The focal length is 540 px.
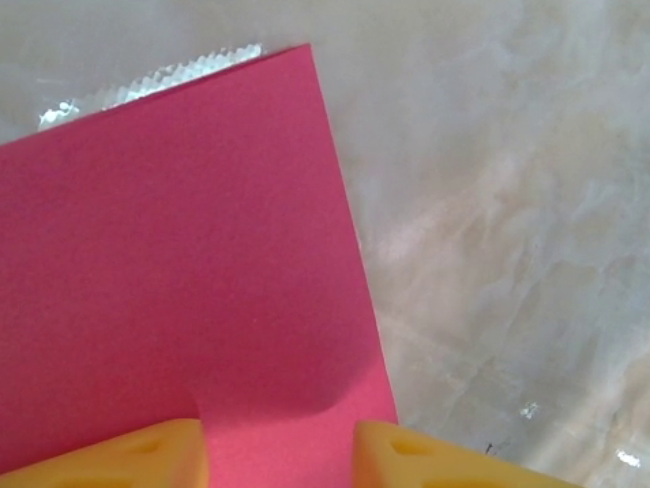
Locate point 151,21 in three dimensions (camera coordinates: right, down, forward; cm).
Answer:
(-2.3, -3.0, 7.0)

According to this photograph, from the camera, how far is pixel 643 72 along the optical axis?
155mm

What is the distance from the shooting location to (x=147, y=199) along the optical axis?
0.246ft

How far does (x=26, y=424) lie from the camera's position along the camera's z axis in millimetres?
72

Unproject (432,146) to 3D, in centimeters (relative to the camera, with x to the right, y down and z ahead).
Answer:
(2.1, -1.9, 11.0)

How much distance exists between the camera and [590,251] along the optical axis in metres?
0.160

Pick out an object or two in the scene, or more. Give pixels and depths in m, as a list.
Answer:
- sheet (119, 284): 0.075 m

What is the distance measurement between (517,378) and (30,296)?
12.8 centimetres

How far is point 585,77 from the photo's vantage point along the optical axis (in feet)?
0.452

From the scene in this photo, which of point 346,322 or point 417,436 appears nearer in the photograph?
point 417,436

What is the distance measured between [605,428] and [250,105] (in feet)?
0.601

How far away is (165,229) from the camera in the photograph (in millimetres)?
78

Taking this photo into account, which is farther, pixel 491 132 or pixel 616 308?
pixel 616 308

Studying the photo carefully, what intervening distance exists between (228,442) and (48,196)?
2.11 inches

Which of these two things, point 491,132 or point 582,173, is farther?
point 582,173

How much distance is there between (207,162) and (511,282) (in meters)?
0.090

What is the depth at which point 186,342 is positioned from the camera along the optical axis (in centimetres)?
8.4

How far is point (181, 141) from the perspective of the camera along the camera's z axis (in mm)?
76
